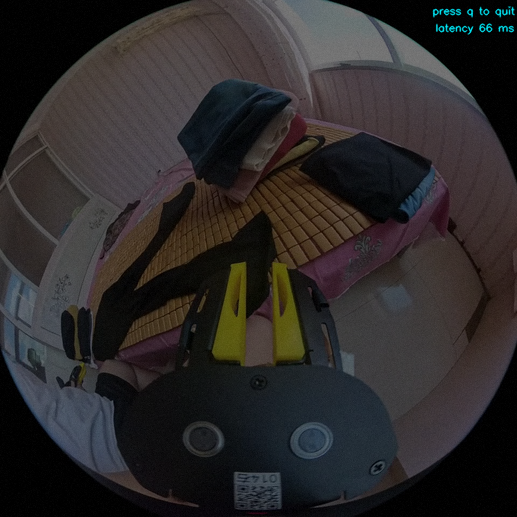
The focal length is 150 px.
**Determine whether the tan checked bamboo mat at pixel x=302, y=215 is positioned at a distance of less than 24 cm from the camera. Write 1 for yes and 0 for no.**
0

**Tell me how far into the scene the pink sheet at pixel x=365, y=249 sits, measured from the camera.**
The depth is 30.1 cm.

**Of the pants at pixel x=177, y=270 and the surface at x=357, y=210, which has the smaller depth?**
The surface at x=357, y=210, I think.

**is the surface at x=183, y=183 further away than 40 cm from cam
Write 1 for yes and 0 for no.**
1

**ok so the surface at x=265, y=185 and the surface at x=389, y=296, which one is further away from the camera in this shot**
It would be the surface at x=389, y=296.

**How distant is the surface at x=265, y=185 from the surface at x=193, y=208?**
Around 34.5 cm.

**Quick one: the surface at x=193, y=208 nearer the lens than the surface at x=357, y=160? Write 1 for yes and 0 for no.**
0

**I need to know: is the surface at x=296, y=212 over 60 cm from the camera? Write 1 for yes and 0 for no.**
0

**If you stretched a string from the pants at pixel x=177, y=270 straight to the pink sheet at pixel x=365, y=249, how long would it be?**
51.6 cm

